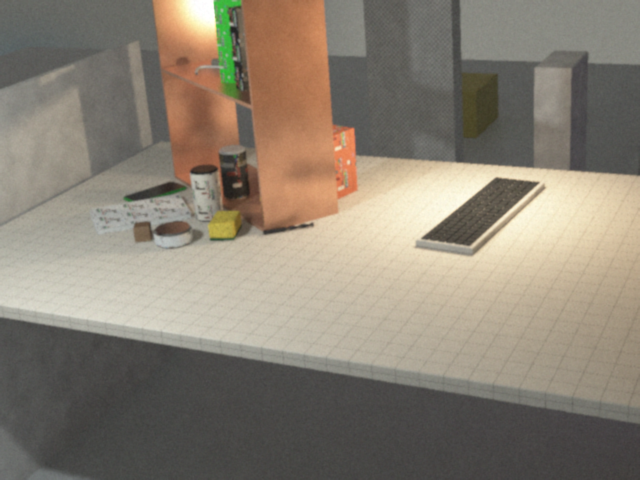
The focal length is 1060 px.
depth to the phone seen at x=156, y=192 = 2.67 meters
distance from camera to the spot at pixel x=472, y=429 = 2.85 meters
the can seen at x=173, y=235 depth value = 2.31 meters
depth to the spot at pixel x=409, y=228 = 2.34 meters
depth reading for the spot at pixel x=244, y=186 = 2.56 meters
the can seen at x=173, y=235–the phone seen at x=156, y=192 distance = 0.38 meters
the spot at pixel x=79, y=263 depth estimate = 2.29 meters
